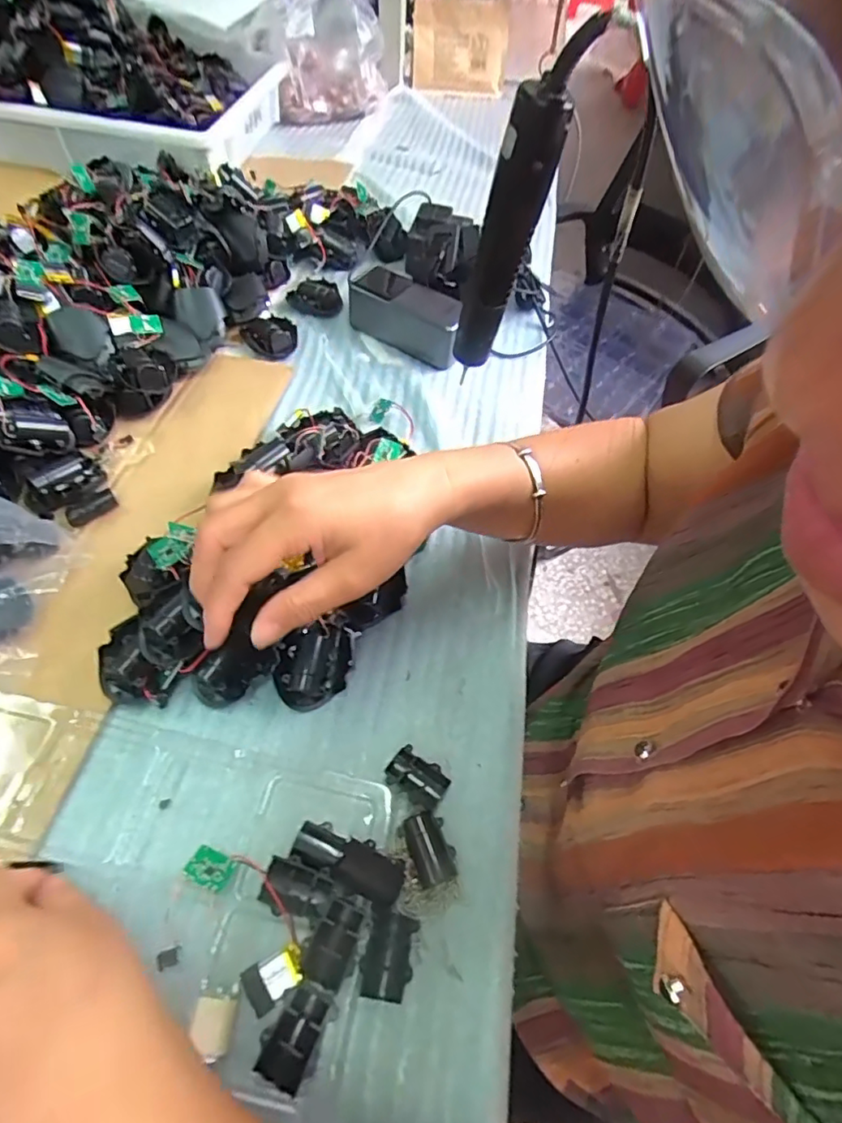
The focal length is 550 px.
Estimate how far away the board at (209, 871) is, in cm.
30.3
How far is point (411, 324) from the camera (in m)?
0.559
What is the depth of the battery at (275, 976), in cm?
27.8
